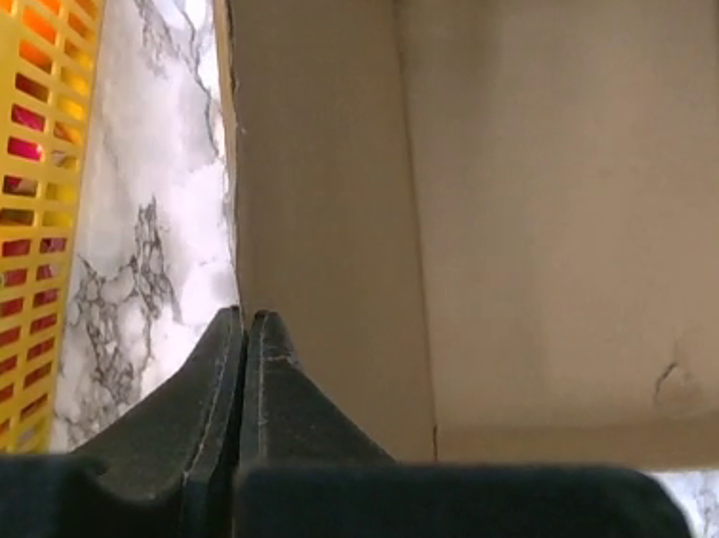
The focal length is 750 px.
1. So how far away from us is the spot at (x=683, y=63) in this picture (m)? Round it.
0.39 metres.
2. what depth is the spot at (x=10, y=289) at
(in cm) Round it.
34 centimetres.
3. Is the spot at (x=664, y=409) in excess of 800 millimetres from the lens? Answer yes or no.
No.
